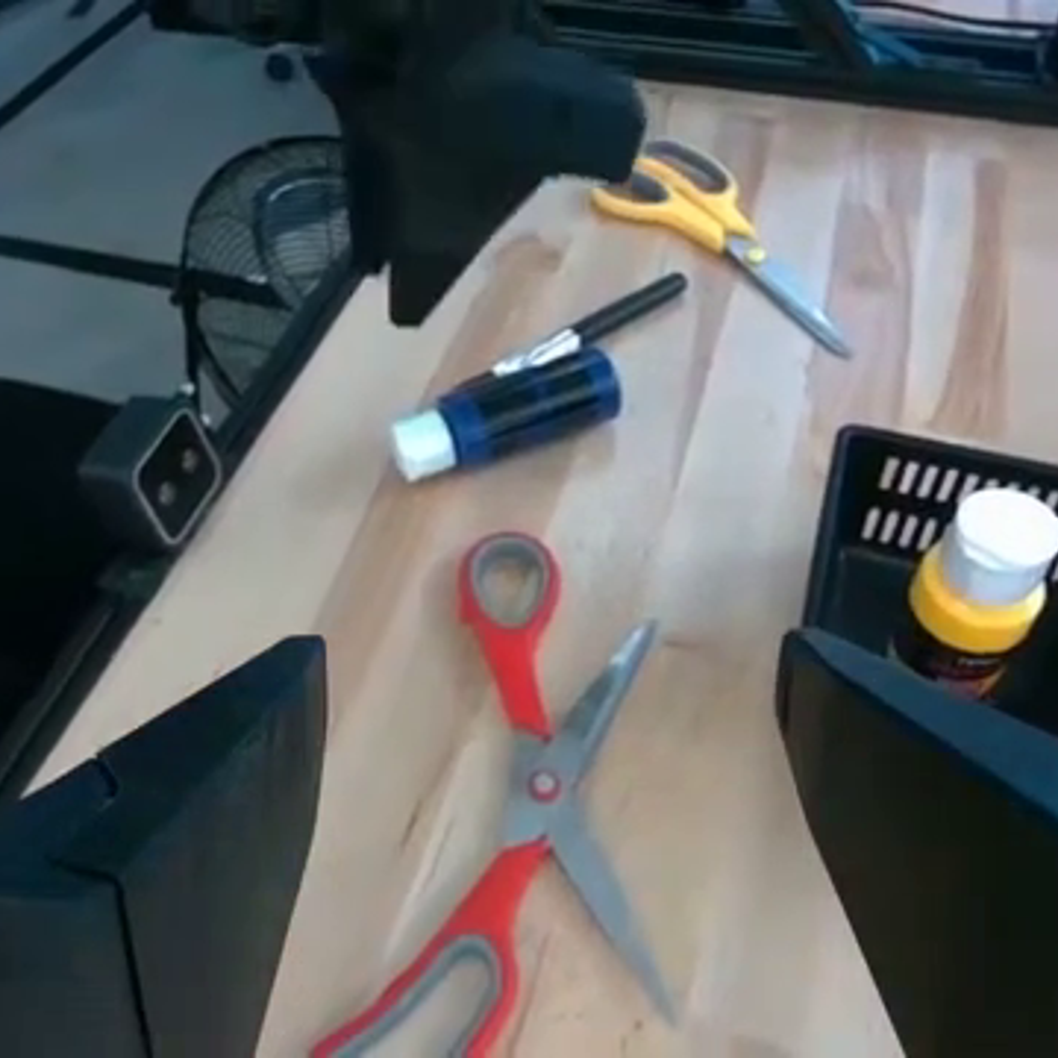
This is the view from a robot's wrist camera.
which is nearer, the yellow paint bottle at column 977, row 589 or the blue paint bottle at column 506, row 412
Answer:
the yellow paint bottle
Does the blue paint bottle at column 506, row 412 surpass 1.8 cm in width? (Y/N)
Answer:
Y
Check the length of the blue paint bottle at column 506, row 412.
Answer:
9.8 cm
What distance is the red-handled scissors from the camera at?
Answer:
36.5 cm
